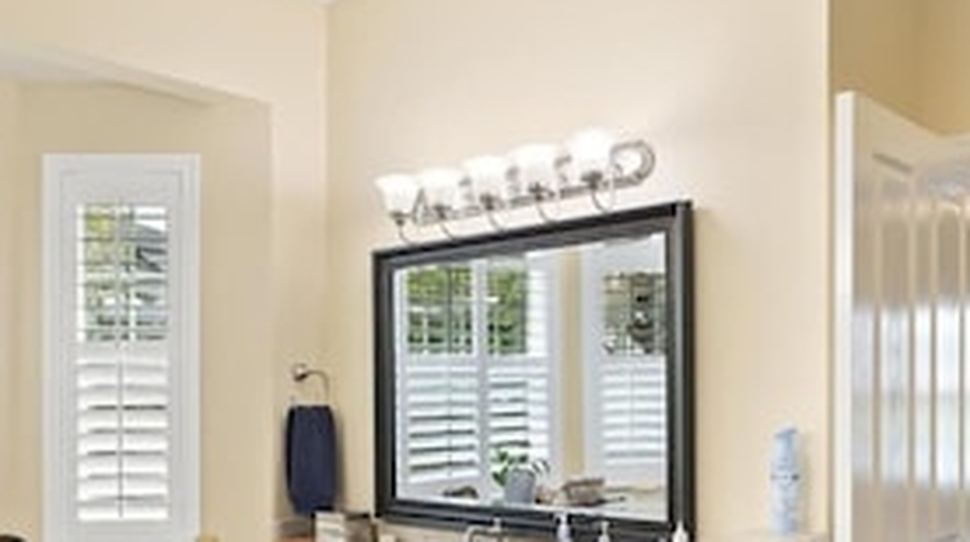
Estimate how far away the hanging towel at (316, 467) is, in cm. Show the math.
Edge pixels: (313, 404), (313, 516)
Real span ≈ 37.6 cm
Span in pixels = 516 - 404 = 112 px
Focal length ≈ 1040 px
Distance = focal length × real span / span in pixels = 1040 × 37.6 / 112 = 349.1 cm
